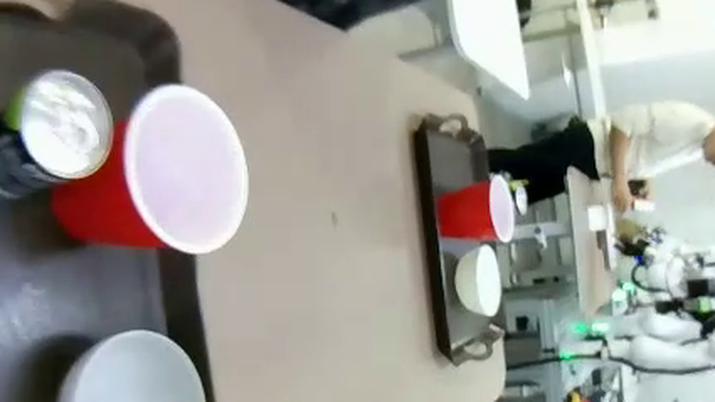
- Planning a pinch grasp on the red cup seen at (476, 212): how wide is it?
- It measures about 8.9 centimetres.
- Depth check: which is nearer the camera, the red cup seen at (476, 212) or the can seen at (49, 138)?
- Closer: the can
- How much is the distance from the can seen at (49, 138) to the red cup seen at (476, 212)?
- Approximately 76.7 centimetres.
